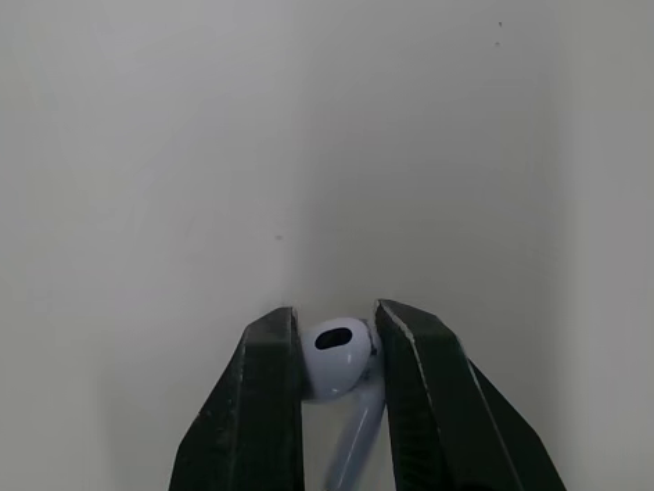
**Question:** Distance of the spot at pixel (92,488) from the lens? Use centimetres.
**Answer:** 10.2 cm

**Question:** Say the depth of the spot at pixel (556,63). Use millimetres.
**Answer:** 101 mm

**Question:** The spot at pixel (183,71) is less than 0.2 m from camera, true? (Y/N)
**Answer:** Y

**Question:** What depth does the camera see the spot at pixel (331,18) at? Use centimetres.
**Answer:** 9.5 cm

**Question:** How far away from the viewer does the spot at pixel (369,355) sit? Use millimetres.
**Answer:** 92 mm

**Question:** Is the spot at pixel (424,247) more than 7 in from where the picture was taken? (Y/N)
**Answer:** N

